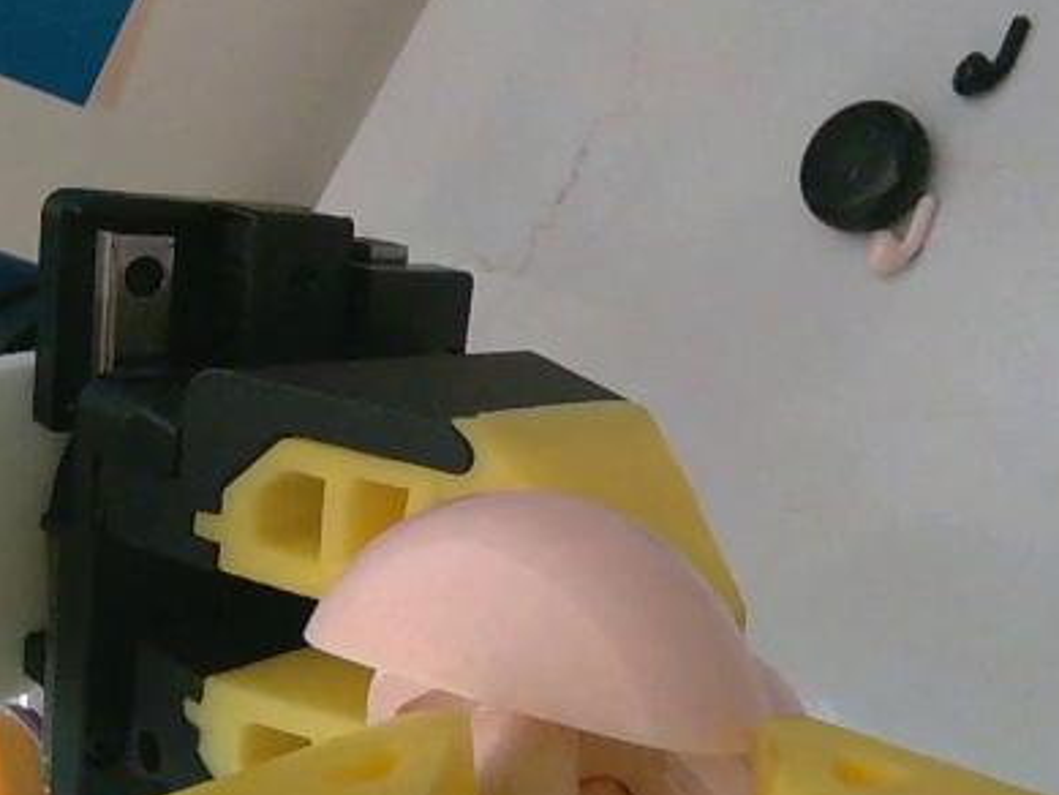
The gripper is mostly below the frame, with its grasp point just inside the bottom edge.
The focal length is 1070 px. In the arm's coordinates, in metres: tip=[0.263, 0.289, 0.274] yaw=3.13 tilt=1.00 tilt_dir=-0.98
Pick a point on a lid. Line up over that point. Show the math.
Lid: at (524, 613)
Spot straight below the gripper: (614, 762)
Offset right in the picture ~ -0.001 m
Offset up in the picture ~ 0.012 m
Picture right, in the arm's axes = (cos(yaw), sin(yaw)) = (cos(3.13), sin(3.13)) = (-1.000, 0.012)
Picture up, in the arm's axes = (-sin(yaw), cos(yaw)) = (-0.012, -1.000)
Move = offset right * picture right + offset up * picture up = -0.001 * (-1.000, 0.012) + 0.012 * (-0.012, -1.000) = (0.001, -0.012) m
Target = tip + move = (0.263, 0.289) + (0.001, -0.012) = (0.264, 0.277) m
Length of the move = sqrt(0.001**2 + (-0.012)**2) = 0.012 m
Lined up already (within 0.02 m)? 0.012 < 0.02, so yes
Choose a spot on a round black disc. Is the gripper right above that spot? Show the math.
Round black disc: at (861, 161)
Spot straight below the gripper: (614, 762)
Offset right in the picture ~ -0.092 m (measured in the arm's xy plane; from this camera angle, the point appears right of the landing spot)
Offset up in the picture ~ 0.193 m
Picture right, in the arm's axes = (cos(yaw), sin(yaw)) = (cos(3.13), sin(3.13)) = (-1.000, 0.012)
Picture up, in the arm's axes = (-sin(yaw), cos(yaw)) = (-0.012, -1.000)
Move = offset right * picture right + offset up * picture up = -0.092 * (-1.000, 0.012) + 0.193 * (-0.012, -1.000) = (0.090, -0.194) m
Target = tip + move = (0.263, 0.289) + (0.090, -0.194) = (0.353, 0.095) m
Length of the move = sqrt(0.090**2 + (-0.194)**2) = 0.214 m
Lined up (within 0.02 m)? 0.214 >= 0.02, so no
